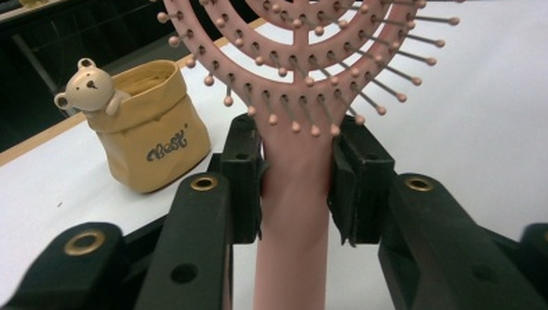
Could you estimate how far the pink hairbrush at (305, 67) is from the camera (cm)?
8.8
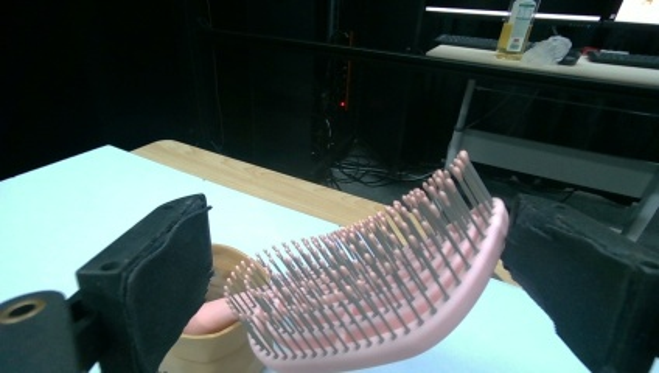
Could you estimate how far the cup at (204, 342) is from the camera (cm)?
16.3
